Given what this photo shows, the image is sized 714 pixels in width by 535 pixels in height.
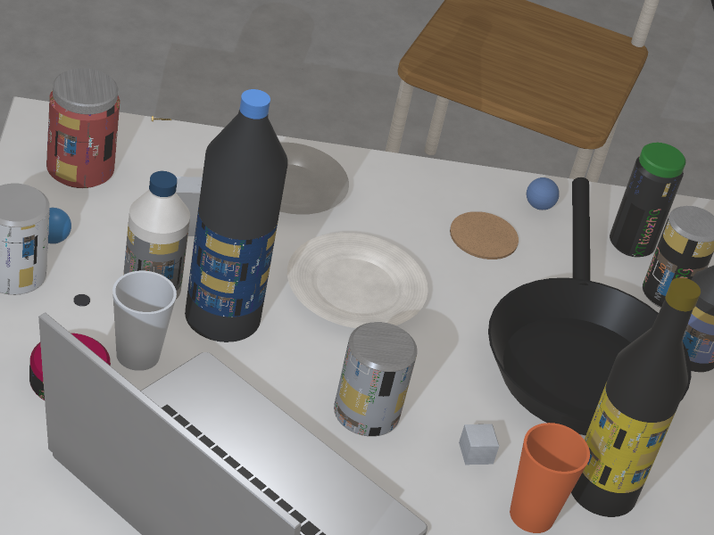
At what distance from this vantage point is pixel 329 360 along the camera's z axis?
1810mm

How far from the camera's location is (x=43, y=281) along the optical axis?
181.9 cm

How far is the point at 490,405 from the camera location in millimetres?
1799

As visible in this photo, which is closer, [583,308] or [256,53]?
[583,308]

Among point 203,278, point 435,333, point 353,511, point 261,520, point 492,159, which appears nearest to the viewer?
point 261,520

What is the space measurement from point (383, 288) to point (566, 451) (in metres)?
0.360

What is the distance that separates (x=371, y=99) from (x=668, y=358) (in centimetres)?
235.8

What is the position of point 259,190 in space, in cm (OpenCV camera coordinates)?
(-10.2, -8.1, 166.2)

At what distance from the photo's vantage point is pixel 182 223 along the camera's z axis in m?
1.766

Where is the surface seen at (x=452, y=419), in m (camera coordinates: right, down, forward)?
(0.106, 0.170, 1.772)

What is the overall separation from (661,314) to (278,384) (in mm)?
450

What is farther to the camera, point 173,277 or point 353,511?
point 173,277

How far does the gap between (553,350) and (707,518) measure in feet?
0.903

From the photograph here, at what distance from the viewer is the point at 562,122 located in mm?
3103

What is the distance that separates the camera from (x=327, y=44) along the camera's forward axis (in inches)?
157.68

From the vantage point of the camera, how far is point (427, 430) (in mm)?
1754

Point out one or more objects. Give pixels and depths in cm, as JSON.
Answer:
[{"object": "ball", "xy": [543, 193], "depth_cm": 205.4}]

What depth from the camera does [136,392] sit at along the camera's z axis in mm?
1434
